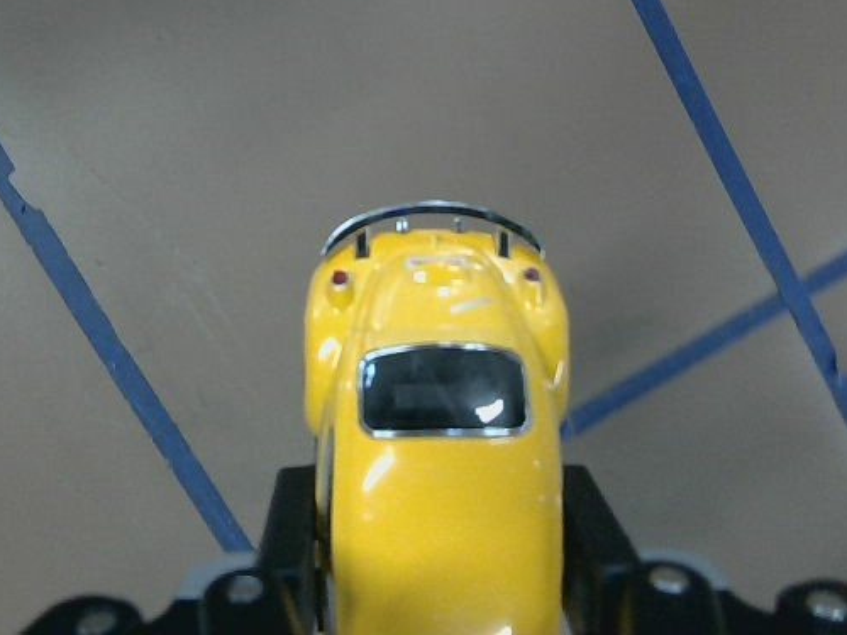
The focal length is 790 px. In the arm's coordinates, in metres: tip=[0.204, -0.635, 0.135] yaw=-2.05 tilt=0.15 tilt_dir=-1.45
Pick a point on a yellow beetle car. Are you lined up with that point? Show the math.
Yellow beetle car: pixel (439, 322)
Going straight down, the gripper lands at: (430, 512)
Error right in the picture ≈ -0.004 m
Error up in the picture ≈ 0.043 m
Picture right, in the arm's axes = (cos(yaw), sin(yaw)) = (cos(-2.05), sin(-2.05)) = (-0.461, -0.887)
Picture up, in the arm's axes = (-sin(yaw), cos(yaw)) = (0.887, -0.461)
Move = error right * picture right + error up * picture up = -0.004 * (-0.461, -0.887) + 0.043 * (0.887, -0.461) = (0.040, -0.016) m
Goal = tip + move = (0.204, -0.635) + (0.040, -0.016) = (0.244, -0.651) m
Length of the move = sqrt(0.040^2 + (-0.016)^2) = 0.043 m
Lined up (within 0.02 m)? 0.043 >= 0.02, so no
